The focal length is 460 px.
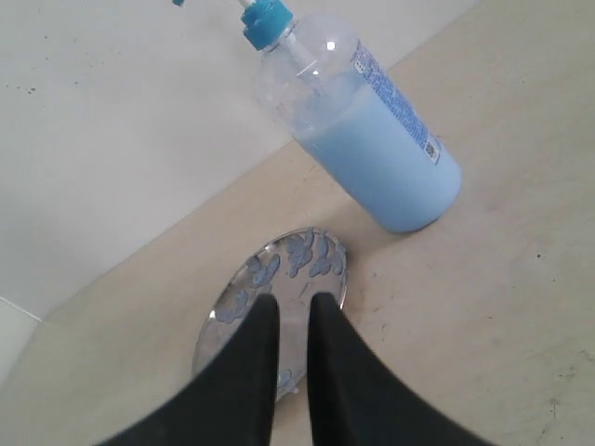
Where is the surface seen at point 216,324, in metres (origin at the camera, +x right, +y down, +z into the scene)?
(-0.088, 0.133, 0.507)

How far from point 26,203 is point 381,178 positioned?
0.74 m

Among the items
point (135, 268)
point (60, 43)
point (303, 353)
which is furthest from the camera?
point (135, 268)

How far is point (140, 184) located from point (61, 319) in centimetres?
42.3

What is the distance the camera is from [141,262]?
0.87 meters

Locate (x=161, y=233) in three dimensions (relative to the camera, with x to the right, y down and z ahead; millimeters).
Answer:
(-258, 56, 881)

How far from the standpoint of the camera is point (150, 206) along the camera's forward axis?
837 millimetres

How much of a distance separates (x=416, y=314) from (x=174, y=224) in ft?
2.02

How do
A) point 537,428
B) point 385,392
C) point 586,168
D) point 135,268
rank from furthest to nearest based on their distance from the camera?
point 135,268 > point 586,168 > point 537,428 > point 385,392

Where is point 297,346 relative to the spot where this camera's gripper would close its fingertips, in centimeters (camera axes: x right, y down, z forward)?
(0.2, 9.3, 28.6)

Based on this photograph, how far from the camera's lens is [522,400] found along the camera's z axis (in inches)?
9.85

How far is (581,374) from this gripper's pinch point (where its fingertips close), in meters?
0.20

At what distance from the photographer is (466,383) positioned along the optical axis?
278 mm

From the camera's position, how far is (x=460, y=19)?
1.955 ft

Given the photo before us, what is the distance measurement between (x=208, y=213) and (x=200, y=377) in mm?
725

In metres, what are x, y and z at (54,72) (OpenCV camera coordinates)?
(-0.353, -0.194, 0.676)

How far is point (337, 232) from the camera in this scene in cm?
48.0

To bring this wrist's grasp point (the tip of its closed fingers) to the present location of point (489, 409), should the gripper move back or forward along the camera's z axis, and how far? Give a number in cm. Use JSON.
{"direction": "forward", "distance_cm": 13.9}

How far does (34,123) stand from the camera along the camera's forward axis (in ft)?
2.40

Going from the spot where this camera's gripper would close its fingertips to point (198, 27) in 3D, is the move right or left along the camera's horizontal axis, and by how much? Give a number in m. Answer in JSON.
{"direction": "left", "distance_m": 0.132}

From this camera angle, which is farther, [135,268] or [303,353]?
[135,268]

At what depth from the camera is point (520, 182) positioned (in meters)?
0.35

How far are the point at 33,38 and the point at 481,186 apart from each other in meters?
0.62

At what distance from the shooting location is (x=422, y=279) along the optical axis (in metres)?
0.35

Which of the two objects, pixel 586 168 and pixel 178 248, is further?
pixel 178 248

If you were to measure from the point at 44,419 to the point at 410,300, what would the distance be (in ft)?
2.13
